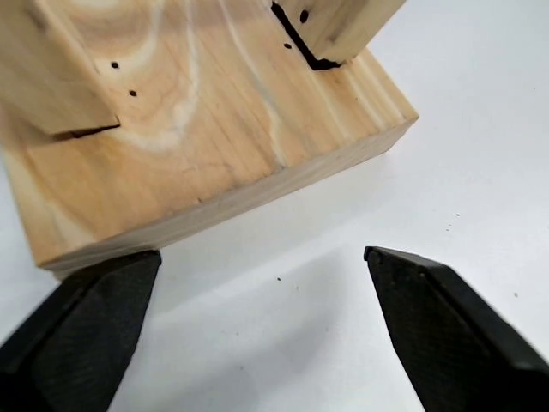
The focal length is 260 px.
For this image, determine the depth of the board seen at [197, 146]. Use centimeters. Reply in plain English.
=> Around 9.1 cm.
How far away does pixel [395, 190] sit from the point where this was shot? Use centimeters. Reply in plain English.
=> Depth: 13.8 cm.
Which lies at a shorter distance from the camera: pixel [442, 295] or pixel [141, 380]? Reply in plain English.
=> pixel [442, 295]
